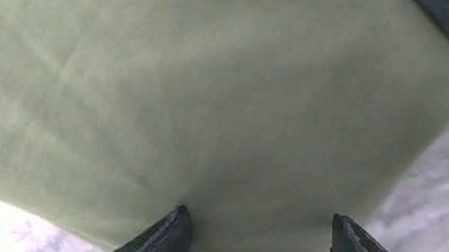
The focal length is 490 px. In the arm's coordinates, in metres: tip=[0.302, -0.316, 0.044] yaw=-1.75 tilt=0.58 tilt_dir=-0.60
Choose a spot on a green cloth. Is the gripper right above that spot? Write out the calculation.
Green cloth: at (123, 42)
Going straight down, the gripper lands at: (246, 194)
Offset right in the image ≈ -0.036 m
Offset up in the image ≈ 0.052 m
Image right, in the arm's axes = (cos(yaw), sin(yaw)) = (cos(-1.75), sin(-1.75)) = (-0.178, -0.984)
Image up, in the arm's axes = (-sin(yaw), cos(yaw)) = (0.984, -0.178)
Move = offset right * image right + offset up * image up = -0.036 * (-0.178, -0.984) + 0.052 * (0.984, -0.178) = (0.058, 0.026) m
New position = tip + move = (0.302, -0.316) + (0.058, 0.026) = (0.360, -0.290) m
Distance to move = sqrt(0.058^2 + 0.026^2) = 0.064 m
Lined up (within 0.02 m)? 0.064 >= 0.02, so no
